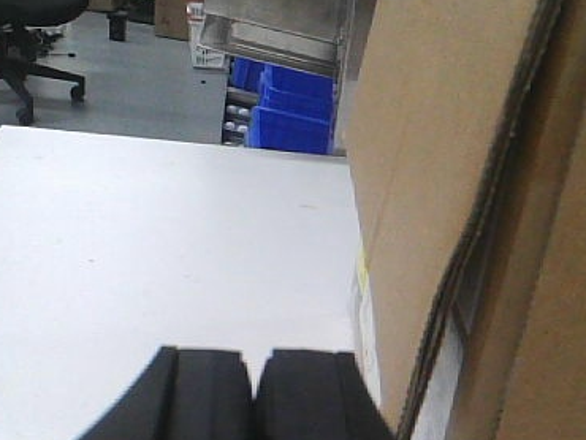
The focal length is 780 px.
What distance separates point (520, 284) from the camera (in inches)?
7.65

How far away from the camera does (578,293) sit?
0.193 m

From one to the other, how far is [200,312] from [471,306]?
1.018 ft

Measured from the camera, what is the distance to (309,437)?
9.4 centimetres

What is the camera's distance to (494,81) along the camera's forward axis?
0.195 metres

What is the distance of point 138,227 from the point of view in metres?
0.602

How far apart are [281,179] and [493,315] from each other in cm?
52.7

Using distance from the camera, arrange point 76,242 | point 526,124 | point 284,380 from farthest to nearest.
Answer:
1. point 76,242
2. point 526,124
3. point 284,380

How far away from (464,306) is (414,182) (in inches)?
2.27

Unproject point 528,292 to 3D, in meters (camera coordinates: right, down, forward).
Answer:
(0.057, 0.018, 0.195)

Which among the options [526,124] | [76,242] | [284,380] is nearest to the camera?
[284,380]

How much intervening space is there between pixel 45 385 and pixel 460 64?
11.42 inches

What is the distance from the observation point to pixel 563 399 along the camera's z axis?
20.6 cm

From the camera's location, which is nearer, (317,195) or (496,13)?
(496,13)

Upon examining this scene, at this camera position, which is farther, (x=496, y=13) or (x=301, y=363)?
(x=496, y=13)

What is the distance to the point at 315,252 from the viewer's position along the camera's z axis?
0.598 m

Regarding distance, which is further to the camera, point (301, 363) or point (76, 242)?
point (76, 242)

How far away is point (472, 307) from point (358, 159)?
0.185 meters

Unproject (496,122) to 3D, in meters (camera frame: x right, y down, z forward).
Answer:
(0.047, -0.023, 0.186)

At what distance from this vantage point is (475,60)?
21.5 centimetres

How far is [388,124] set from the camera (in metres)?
0.329

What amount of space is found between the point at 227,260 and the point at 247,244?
0.031 meters

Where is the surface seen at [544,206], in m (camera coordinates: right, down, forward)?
(0.058, -0.003, 0.186)
